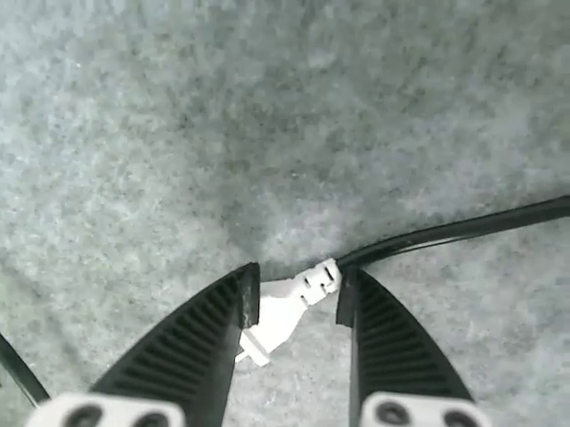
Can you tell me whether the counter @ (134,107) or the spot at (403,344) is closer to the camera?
spot at (403,344)

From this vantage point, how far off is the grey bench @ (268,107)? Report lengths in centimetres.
11.1

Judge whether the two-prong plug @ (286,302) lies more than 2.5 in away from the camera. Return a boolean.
true

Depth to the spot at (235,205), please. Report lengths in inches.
4.8

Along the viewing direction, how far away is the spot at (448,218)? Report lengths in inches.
4.5

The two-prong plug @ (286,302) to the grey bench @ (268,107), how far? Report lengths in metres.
0.058

